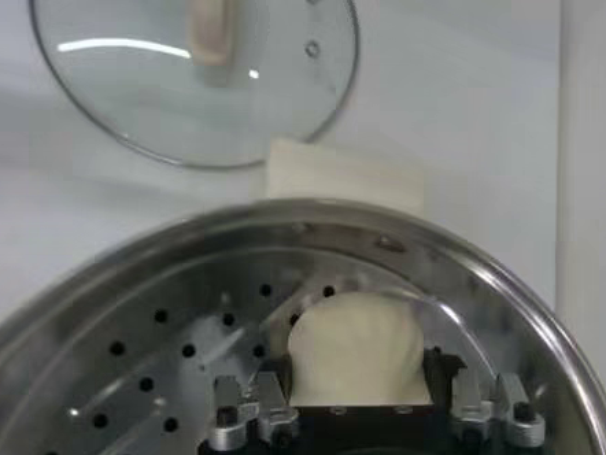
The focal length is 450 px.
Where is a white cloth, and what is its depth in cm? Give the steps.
Pixel: (343, 176)
Opposite edges: (265, 167), (423, 186)
Span in pixels = sqrt((423 - 265)^2 + (186 - 167)^2) = 159 px
Real span ≈ 7.7 cm
Distance = focal length * real span / span in pixels = 450 * 7.7 / 159 = 21.8 cm
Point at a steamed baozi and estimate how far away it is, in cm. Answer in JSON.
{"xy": [354, 354], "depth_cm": 22.5}
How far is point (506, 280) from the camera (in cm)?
20.4
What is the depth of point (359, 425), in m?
0.153
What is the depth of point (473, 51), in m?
0.486
